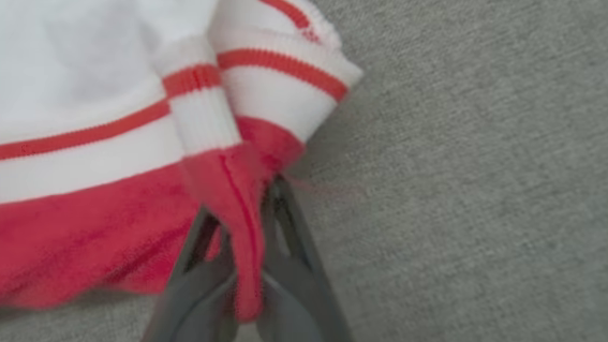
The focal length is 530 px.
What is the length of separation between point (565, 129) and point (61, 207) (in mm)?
114

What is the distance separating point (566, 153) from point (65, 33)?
0.12 metres

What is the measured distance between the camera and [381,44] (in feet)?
0.44

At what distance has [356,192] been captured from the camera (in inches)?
4.91

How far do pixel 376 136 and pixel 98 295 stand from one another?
7.9cm

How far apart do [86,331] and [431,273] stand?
0.273ft

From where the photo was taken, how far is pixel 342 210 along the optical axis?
0.12 meters

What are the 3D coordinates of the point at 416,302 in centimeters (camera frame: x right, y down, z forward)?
(2.3, 2.8, 11.6)

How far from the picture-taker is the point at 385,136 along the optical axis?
0.417 ft

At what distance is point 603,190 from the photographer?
0.12 meters

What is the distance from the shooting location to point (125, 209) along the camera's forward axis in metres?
0.12

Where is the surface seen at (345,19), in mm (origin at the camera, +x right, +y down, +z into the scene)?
(10, -39, 137)

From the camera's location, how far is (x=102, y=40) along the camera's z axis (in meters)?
0.12

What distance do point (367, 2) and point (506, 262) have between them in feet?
0.23

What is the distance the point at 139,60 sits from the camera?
0.385 feet

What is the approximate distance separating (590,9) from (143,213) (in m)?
0.11

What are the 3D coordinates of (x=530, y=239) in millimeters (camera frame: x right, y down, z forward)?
(46, 14, 116)

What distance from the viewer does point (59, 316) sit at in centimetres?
13.0
